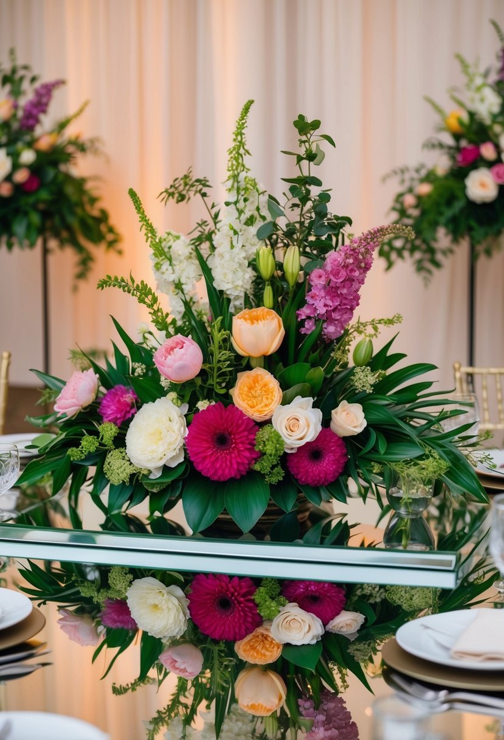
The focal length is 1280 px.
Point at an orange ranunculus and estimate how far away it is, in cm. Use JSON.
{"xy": [257, 332], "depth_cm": 166.0}
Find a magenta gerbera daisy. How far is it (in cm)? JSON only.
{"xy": [222, 442], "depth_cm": 164.2}
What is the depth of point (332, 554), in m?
1.564
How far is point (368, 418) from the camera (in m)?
1.718
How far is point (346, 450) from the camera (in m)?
1.683
